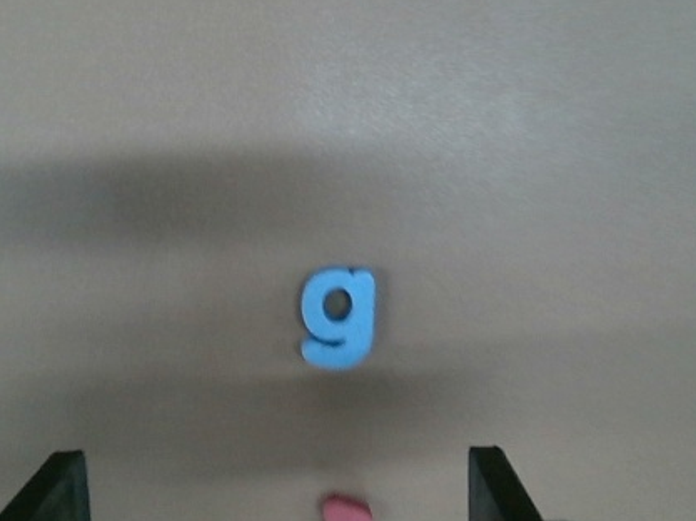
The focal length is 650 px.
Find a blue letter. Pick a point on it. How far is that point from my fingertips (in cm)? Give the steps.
Where the fingertips would meet: at (279, 458), depth ≈ 16.4 cm
Blue letter: at (339, 344), depth ≈ 21.8 cm
Forward = object depth − fingertip depth = 21.8 − 16.4 = 5.4 cm
Right of the fingertips ≈ 1.7 cm
Down from the fingertips ≈ -1.9 cm
Total distance = √(forward² + right² + down²) = √(5.4² + 1.7² + (-1.9)²) = 6.0 cm
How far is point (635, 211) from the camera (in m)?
0.219
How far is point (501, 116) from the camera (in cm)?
21.5
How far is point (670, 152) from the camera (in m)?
0.217
